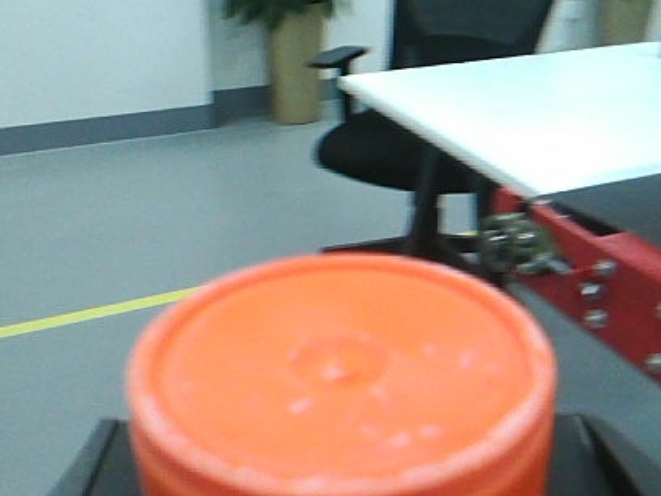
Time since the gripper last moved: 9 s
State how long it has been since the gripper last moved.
9 seconds
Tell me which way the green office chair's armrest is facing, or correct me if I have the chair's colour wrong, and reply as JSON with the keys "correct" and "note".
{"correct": false, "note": "The office chair is black, not green."}
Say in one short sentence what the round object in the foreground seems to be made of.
It seems to be made of plastic.
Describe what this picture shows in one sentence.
A round orange object, like a cap or lid, fills the foreground, with a white-topped table, a black office chair, a potted plant and a grey floor with a yellow line behind it.
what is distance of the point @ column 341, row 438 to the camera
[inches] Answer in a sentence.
The depth is 3.0in.
